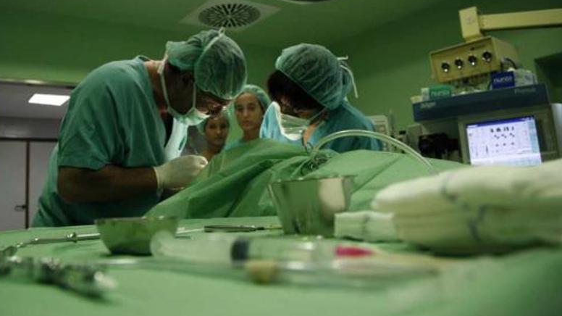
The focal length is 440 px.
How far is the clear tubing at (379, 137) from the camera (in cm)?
73.3
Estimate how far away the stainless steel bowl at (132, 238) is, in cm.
52.1
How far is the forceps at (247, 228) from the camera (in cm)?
77.0
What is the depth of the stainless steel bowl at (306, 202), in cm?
58.7
